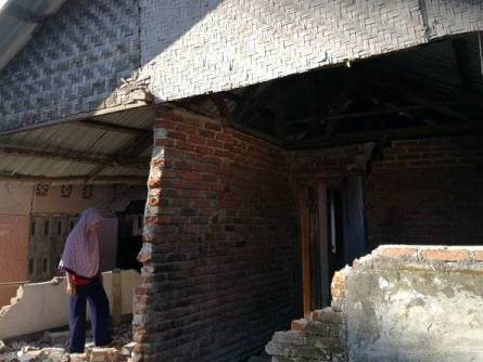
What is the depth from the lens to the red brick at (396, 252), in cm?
278.5
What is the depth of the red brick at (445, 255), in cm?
265.9
